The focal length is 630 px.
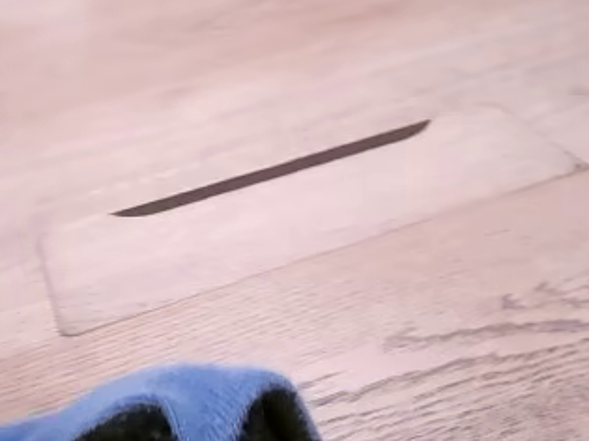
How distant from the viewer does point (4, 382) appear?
11.32 inches

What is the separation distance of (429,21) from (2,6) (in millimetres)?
453

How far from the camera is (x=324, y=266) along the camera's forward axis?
0.354 metres

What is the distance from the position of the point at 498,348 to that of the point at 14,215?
28.2 centimetres

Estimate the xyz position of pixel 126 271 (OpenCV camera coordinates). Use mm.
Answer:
(-93, 29, 347)

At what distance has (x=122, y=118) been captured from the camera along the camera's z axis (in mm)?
471

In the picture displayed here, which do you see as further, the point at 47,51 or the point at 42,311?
the point at 47,51

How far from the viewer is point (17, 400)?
0.917 ft

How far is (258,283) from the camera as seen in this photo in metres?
0.344

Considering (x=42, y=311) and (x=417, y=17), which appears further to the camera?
(x=417, y=17)

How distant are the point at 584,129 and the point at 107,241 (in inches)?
12.02

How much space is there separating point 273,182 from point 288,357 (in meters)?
0.137

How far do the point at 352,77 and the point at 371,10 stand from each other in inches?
5.10

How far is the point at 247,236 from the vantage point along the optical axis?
0.372 m

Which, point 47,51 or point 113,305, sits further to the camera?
point 47,51

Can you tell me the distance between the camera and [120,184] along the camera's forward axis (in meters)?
0.409

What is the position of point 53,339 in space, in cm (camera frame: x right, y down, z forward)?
(-12.1, 6.1, 30.8)

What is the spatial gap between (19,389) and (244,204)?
0.565 feet

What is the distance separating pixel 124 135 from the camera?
0.453 m

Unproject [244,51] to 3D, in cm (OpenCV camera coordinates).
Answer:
(-4.3, -14.8, 55.2)

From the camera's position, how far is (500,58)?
1.706ft
